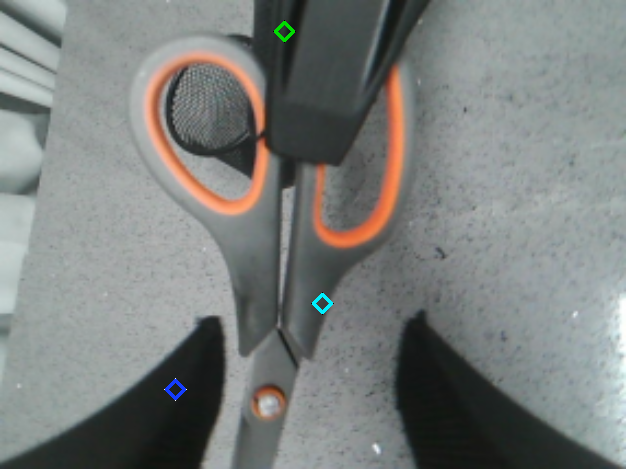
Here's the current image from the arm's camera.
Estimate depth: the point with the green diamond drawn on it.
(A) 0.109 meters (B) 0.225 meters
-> (A) 0.109 meters
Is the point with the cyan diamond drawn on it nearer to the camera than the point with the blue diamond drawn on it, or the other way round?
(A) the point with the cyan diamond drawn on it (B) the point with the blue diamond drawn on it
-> (B) the point with the blue diamond drawn on it
